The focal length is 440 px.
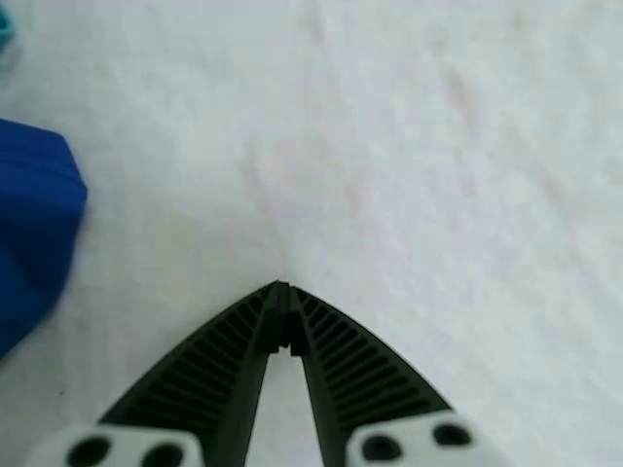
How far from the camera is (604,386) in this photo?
126 millimetres

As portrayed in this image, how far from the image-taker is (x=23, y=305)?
122 millimetres

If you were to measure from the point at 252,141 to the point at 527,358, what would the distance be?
0.324 feet

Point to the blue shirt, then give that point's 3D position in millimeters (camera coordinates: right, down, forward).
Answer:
(29, 243), at (-73, 3, 115)

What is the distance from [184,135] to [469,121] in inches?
3.04

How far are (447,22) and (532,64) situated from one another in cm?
2.5

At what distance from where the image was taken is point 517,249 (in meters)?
0.121

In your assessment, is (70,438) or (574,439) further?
(574,439)

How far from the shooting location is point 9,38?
11.6 centimetres

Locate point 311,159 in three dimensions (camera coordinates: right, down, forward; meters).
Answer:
(0.000, -0.020, 0.121)

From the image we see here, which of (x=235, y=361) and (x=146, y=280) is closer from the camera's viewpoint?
(x=235, y=361)

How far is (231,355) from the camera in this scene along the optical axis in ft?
0.325

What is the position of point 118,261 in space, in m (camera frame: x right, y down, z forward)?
(-0.056, 0.008, 0.128)

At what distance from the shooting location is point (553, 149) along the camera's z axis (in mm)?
117

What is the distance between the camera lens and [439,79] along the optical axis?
0.380 feet

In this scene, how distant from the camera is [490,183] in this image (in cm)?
11.9

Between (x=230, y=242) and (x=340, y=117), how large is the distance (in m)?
0.046

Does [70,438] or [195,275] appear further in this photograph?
[195,275]
